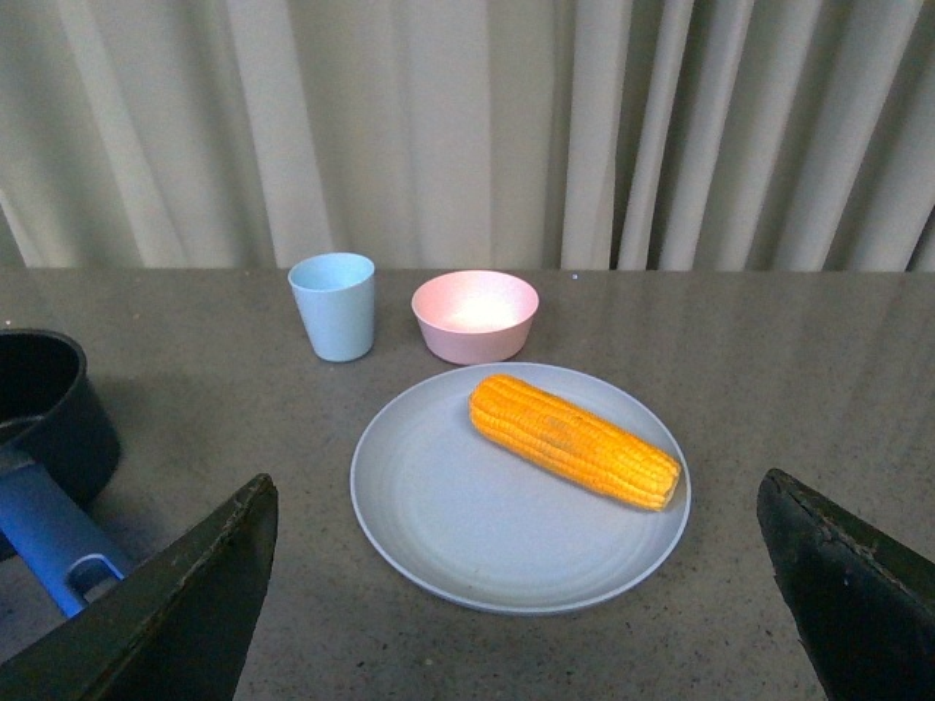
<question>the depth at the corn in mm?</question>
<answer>About 400 millimeters.</answer>
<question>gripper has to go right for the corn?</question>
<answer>Yes.</answer>
